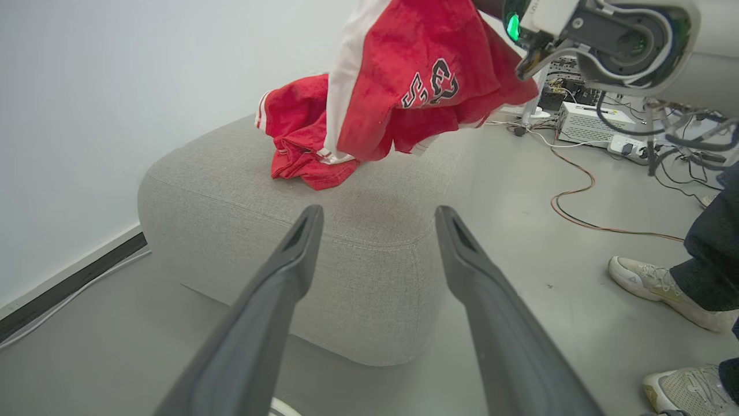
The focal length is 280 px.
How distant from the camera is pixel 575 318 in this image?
617mm

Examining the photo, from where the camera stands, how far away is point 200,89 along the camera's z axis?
75.4 centimetres

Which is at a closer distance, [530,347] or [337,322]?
[530,347]

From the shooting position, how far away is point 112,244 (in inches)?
25.41

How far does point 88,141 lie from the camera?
55.6 centimetres

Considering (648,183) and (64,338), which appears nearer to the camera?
(64,338)

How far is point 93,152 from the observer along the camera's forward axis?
1.877 feet

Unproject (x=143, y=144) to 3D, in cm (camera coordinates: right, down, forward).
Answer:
(-54.9, -13.2, 66.2)

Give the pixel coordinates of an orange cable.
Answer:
(571, 192)

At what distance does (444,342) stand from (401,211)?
351mm

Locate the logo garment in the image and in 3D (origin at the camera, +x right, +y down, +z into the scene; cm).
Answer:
[417, 83], at (4.0, -9.9, 24.2)

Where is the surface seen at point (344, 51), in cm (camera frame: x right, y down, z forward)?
(-2.2, -12.3, 23.3)

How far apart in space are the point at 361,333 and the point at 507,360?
0.35 meters

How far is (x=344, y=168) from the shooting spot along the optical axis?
1.337 ft

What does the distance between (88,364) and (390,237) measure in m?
0.61

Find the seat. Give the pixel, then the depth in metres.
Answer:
(346,242), 0.353 metres

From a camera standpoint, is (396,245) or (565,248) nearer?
(396,245)

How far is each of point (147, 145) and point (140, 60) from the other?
19.2 centimetres

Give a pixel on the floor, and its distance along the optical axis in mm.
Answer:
(519, 278), 701 mm

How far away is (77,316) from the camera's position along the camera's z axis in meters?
0.55

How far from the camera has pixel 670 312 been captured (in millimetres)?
632
